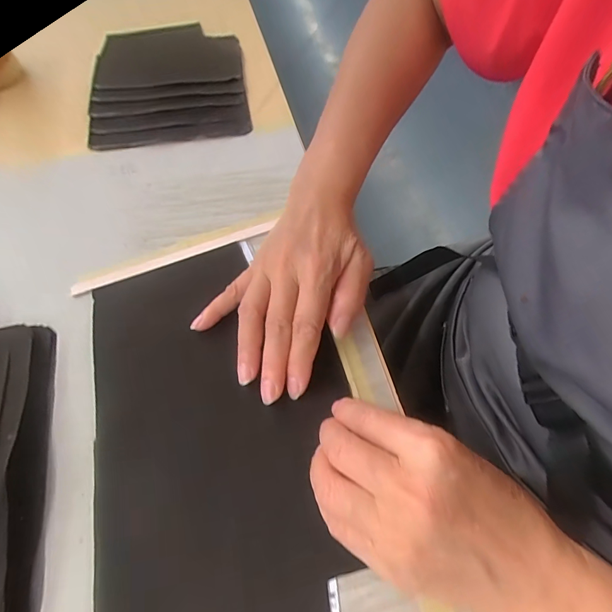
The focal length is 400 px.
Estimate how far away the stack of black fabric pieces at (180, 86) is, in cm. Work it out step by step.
Endpoints: (89, 99), (247, 99)
Actual span ≈ 18.5 cm
Span in pixels = 247 - 89 = 158 px
Distance = focal length · actual span / span in pixels = 400 · 18.5 / 158 = 46.8 cm
